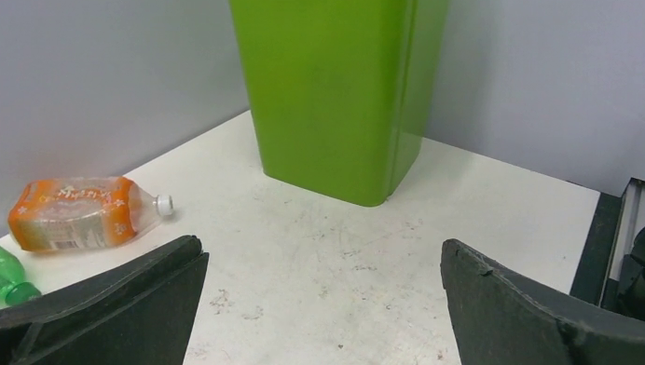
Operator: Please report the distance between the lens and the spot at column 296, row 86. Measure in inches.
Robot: 22.1 in
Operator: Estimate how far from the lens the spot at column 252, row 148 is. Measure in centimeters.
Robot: 78.7 cm
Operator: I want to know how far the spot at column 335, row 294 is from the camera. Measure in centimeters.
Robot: 49.8 cm
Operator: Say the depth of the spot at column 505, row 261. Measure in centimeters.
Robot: 53.4 cm
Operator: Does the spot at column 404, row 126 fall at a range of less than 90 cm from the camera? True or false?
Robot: True
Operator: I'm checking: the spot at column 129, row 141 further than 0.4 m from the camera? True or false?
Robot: True
